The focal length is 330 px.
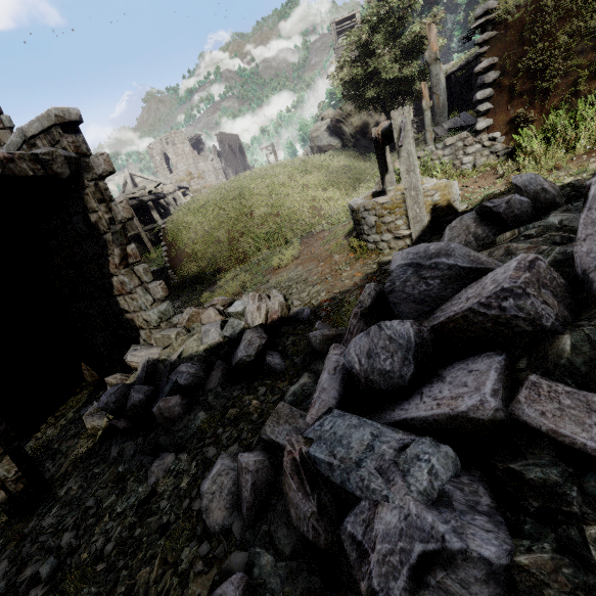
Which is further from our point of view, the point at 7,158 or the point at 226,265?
the point at 226,265

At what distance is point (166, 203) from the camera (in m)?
29.2

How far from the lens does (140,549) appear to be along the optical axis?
3.01 meters

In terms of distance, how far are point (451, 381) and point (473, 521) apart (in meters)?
0.78

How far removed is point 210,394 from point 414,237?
418 cm

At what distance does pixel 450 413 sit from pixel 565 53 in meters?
7.73

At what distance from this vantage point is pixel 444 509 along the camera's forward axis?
1564mm

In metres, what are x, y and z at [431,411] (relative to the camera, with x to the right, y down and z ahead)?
(0.80, 0.68, 2.00)

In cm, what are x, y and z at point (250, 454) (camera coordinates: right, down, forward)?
(-44, 144, 301)

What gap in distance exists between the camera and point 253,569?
236 cm

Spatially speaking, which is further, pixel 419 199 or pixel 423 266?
pixel 419 199

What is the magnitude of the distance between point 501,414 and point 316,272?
540cm

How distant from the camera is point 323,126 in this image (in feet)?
104

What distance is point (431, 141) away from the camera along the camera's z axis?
31.4 feet

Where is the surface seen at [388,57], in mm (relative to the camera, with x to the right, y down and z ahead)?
(4519, -11992, 16431)

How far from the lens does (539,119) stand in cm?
661

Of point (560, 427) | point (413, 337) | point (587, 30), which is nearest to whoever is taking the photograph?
point (560, 427)

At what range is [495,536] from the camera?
1478 millimetres

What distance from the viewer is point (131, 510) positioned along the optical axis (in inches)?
138

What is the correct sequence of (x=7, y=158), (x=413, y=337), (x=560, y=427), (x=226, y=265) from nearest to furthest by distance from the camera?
(x=560, y=427) → (x=413, y=337) → (x=7, y=158) → (x=226, y=265)

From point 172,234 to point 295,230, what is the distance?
7.27 meters

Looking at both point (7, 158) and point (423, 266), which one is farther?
point (7, 158)

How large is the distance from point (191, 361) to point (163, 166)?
44.0 m
